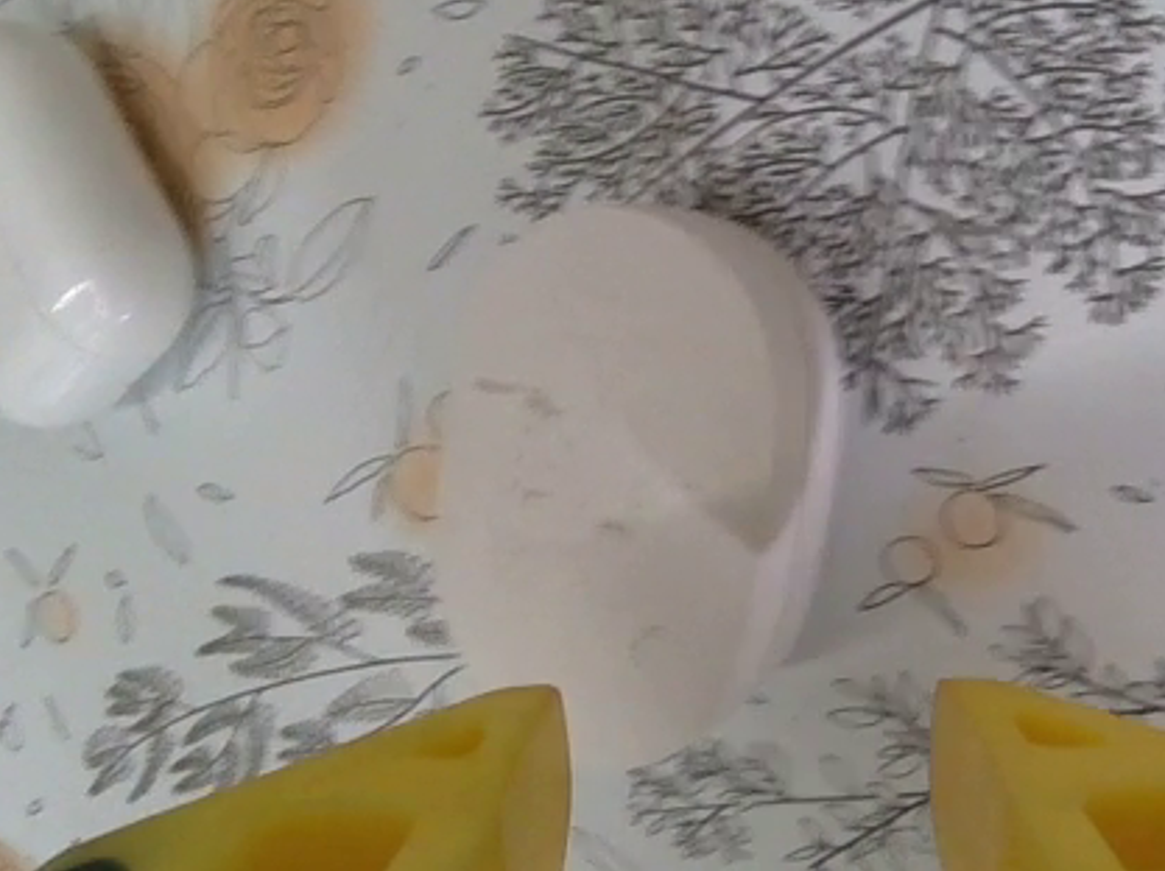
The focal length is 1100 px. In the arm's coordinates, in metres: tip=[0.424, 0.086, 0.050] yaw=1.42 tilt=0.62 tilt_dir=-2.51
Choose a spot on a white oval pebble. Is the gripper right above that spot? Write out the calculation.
White oval pebble: pixel (643, 464)
Going straight down, the gripper lands at: (885, 627)
Offset right in the image ≈ -0.014 m
Offset up in the image ≈ 0.022 m
Image right, in the arm's axes = (cos(yaw), sin(yaw)) = (cos(1.42), sin(1.42)) = (0.150, 0.989)
Image up, in the arm's axes = (-sin(yaw), cos(yaw)) = (-0.989, 0.150)
Move = offset right × image right + offset up × image up = -0.014 × (0.150, 0.989) + 0.022 × (-0.989, 0.150) = (-0.024, -0.011) m
Goal = tip + move = (0.424, 0.086) + (-0.024, -0.011) = (0.400, 0.075) m
Length of the move = √((-0.024)² + (-0.011)²) = 0.026 m
Lined up (within 0.02 m)? 0.026 ≥ 0.02, so no
